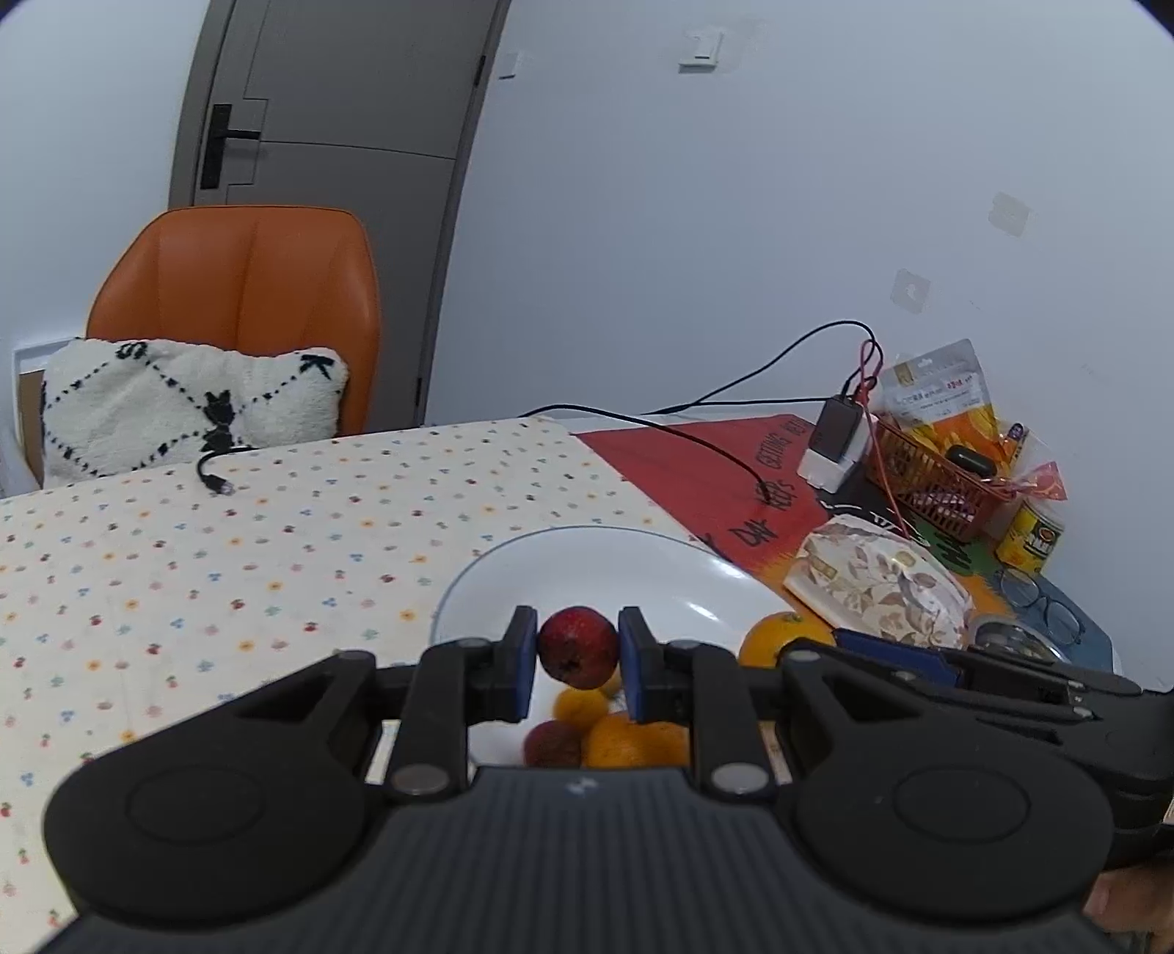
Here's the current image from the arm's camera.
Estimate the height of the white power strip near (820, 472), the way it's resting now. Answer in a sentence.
Its top is 61 millimeters up.
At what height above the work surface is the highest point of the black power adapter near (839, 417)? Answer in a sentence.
It reaches 97 millimeters.
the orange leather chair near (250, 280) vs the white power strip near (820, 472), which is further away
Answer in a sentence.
I think the orange leather chair.
